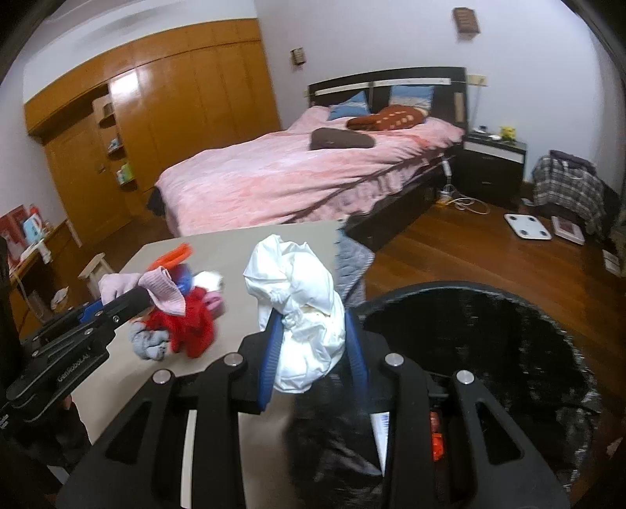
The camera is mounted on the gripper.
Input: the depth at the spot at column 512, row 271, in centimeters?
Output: Somewhere near 85.4 centimeters.
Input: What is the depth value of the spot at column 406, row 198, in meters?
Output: Around 1.167 meters.
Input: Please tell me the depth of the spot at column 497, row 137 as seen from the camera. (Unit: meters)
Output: I'd estimate 1.167 meters.
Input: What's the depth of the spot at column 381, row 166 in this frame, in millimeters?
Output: About 994 millimeters.
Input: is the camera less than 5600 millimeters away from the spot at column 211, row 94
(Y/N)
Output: Y
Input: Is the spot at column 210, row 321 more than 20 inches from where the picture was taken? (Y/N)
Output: N
